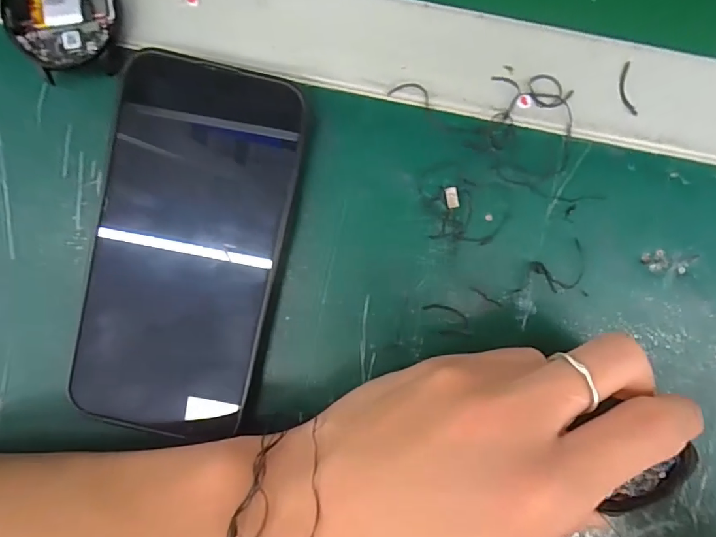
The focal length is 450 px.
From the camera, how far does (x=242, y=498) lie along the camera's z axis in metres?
0.147

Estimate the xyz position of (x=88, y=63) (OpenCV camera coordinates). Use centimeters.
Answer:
(-10.6, -8.0, 17.6)

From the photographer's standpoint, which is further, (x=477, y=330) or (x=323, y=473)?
(x=477, y=330)

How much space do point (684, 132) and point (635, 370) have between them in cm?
10.5

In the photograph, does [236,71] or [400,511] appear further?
[236,71]

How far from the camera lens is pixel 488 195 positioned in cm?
18.5

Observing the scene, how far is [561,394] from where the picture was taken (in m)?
0.133

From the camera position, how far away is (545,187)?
185 millimetres

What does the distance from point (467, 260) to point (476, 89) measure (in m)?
0.069

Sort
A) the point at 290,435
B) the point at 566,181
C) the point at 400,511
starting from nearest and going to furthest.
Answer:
the point at 400,511, the point at 290,435, the point at 566,181

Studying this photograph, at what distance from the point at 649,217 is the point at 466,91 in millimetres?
92

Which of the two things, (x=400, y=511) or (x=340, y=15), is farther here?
(x=340, y=15)

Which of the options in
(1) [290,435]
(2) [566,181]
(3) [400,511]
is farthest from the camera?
(2) [566,181]

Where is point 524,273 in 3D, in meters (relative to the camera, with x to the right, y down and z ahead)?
(0.070, 0.002, 0.187)

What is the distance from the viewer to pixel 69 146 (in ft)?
0.608

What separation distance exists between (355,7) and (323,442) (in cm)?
16.9

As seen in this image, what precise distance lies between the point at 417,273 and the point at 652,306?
0.100 m

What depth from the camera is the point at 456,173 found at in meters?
0.185

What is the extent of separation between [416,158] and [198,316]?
0.110m

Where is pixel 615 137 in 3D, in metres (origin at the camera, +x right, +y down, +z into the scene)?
(0.104, -0.053, 0.183)

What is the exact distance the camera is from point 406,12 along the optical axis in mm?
182

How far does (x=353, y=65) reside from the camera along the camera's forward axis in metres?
0.182

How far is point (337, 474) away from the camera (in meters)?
0.144
